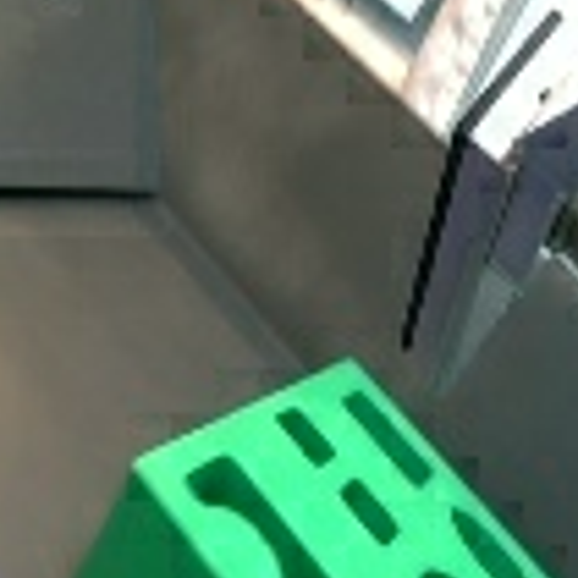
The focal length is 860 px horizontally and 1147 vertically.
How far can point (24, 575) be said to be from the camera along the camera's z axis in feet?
1.024

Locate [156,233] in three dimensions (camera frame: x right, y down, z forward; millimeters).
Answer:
(-93, -29, 594)

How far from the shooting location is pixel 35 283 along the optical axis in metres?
0.453

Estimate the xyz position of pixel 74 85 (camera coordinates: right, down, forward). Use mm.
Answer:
(-142, -101, 556)

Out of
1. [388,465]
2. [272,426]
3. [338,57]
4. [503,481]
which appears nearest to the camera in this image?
[272,426]

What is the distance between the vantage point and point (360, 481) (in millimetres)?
415

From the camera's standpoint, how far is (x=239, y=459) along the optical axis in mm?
357

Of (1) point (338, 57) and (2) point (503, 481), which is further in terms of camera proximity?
(1) point (338, 57)

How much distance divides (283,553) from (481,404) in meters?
0.251

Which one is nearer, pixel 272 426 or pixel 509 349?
pixel 272 426

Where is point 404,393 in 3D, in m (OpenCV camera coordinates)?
(0.075, 0.052, 0.581)

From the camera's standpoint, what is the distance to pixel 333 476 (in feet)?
1.310

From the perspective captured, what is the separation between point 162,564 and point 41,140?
282mm

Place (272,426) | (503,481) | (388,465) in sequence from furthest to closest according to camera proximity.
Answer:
1. (503,481)
2. (388,465)
3. (272,426)

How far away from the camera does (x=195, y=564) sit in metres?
0.300

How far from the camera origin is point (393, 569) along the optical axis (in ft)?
1.234

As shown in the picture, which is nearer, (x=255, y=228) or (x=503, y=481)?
(x=503, y=481)

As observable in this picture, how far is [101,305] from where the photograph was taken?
481 mm

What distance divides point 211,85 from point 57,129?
137 millimetres

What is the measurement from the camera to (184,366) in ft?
1.630

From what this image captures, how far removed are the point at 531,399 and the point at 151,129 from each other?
300mm

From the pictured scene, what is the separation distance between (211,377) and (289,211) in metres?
0.135

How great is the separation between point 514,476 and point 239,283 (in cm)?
20.8
